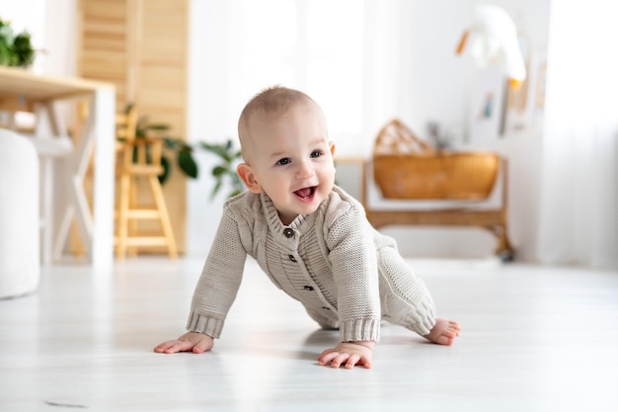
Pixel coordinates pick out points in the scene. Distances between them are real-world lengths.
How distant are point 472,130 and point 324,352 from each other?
450 cm

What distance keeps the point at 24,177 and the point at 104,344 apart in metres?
1.09

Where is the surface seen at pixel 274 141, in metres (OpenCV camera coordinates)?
(-0.06, -0.10, 1.23)

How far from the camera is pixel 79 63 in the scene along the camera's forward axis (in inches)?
205

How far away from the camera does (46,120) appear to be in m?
4.09

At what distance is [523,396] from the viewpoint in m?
1.00

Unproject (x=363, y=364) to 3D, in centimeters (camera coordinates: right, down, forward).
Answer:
(9, 25, 120)

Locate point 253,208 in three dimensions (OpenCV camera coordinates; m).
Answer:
(-0.10, 0.01, 1.36)

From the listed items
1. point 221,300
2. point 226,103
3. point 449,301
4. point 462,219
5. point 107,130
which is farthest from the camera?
point 226,103

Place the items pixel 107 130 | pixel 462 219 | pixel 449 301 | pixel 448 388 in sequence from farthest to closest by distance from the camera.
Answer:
1. pixel 462 219
2. pixel 107 130
3. pixel 449 301
4. pixel 448 388

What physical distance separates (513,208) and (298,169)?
3.89m

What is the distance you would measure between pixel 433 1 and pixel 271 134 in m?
4.67

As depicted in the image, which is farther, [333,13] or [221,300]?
[333,13]

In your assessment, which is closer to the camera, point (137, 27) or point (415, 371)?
point (415, 371)

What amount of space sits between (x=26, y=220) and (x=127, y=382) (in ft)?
4.65

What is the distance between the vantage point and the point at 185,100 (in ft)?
17.5

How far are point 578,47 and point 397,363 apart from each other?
11.2 feet

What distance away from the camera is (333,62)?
5.54 m

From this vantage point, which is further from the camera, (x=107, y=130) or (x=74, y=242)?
(x=74, y=242)

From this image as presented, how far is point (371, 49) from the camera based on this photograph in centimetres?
552

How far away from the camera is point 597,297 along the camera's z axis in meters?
2.44

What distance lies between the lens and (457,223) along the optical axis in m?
4.62

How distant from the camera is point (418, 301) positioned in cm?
143
